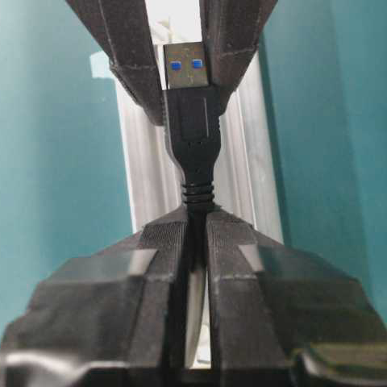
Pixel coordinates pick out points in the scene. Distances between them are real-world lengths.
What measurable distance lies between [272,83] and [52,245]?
12.5cm

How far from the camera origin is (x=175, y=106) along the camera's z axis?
153 millimetres

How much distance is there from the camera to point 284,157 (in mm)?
242

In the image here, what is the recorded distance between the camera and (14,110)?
9.36 inches

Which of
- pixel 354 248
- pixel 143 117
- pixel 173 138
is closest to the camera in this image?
pixel 173 138

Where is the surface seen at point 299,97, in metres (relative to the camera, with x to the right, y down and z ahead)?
(0.049, -0.045, 0.244)

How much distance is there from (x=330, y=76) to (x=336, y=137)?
1.14 inches

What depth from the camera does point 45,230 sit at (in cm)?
23.5

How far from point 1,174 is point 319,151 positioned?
0.14 meters

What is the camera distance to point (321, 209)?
0.791 feet

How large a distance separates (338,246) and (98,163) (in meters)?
0.12

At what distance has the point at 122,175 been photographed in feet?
0.78

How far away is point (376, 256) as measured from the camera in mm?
241

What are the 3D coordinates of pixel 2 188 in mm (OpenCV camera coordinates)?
(-85, -2, 235)

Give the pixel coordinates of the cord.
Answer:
(198, 189)

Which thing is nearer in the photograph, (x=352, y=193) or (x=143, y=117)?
(x=143, y=117)

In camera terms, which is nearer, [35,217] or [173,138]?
[173,138]

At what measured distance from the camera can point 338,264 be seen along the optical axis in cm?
24.0
